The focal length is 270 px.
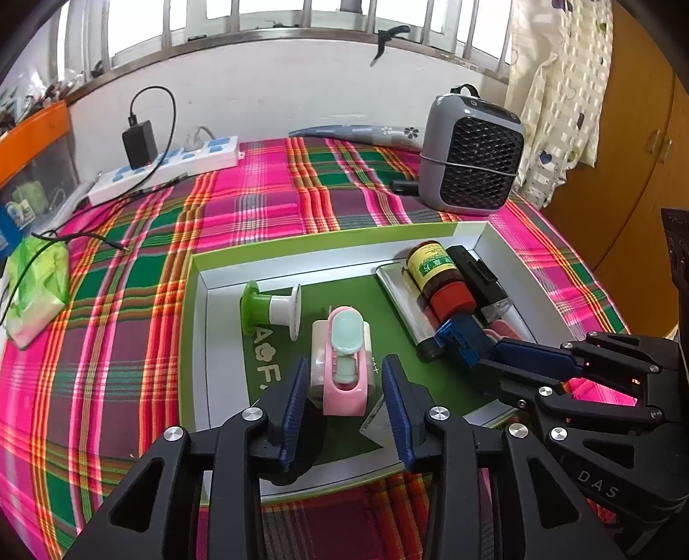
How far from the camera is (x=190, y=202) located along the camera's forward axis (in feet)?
0.83

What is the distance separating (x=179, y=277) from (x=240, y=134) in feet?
1.38

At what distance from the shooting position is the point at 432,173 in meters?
0.24

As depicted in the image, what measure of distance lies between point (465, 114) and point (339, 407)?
0.25 m

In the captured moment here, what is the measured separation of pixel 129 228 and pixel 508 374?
14.12 inches

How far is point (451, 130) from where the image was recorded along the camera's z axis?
20.3 centimetres

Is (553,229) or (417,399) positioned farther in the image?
(553,229)

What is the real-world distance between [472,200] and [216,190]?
28.3cm

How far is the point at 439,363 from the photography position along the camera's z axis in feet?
0.51

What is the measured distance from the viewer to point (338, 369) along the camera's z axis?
4.19 inches

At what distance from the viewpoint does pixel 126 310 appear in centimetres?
15.7

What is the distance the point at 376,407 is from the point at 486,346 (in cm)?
7.5

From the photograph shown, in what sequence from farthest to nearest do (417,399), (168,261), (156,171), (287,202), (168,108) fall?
(168,108)
(156,171)
(287,202)
(168,261)
(417,399)

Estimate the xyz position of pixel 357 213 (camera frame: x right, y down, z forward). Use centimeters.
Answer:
(1.3, -6.5, 25.5)

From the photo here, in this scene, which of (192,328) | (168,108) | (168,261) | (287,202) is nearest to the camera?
(192,328)

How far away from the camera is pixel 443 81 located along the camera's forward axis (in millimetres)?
494

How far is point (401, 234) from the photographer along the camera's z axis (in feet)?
0.64

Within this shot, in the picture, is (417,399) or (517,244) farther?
(517,244)

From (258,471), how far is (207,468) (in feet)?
0.06

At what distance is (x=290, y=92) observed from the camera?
0.44 meters

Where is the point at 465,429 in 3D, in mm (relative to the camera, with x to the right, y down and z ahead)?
(37, 45, 66)

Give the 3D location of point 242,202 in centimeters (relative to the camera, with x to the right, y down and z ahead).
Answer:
(-10.3, -7.9, 25.1)
